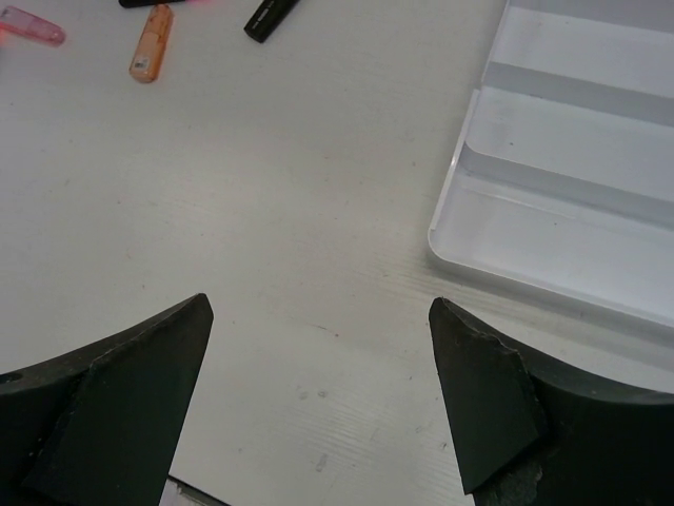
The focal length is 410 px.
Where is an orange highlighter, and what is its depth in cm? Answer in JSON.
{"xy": [145, 63], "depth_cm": 40.7}
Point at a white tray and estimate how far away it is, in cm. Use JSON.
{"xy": [555, 210], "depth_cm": 32.4}
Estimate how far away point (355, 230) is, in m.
0.352
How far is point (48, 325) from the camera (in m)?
0.387
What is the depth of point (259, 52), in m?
0.402
